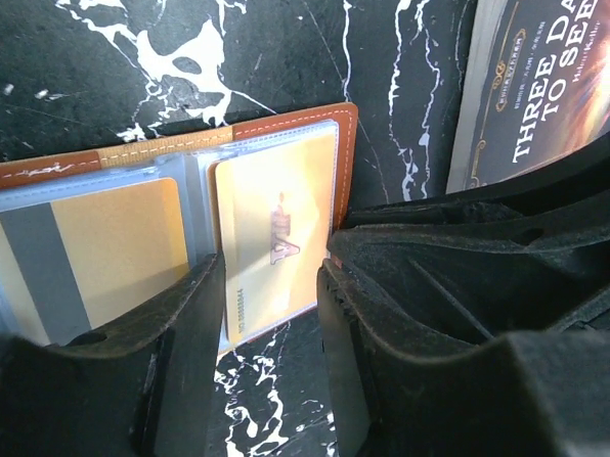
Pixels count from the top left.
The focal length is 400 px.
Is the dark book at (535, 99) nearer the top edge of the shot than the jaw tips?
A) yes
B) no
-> A
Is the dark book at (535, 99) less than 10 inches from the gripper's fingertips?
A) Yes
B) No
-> A
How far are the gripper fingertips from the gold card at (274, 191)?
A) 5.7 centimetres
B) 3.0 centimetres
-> B
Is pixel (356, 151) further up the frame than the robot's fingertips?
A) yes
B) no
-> A
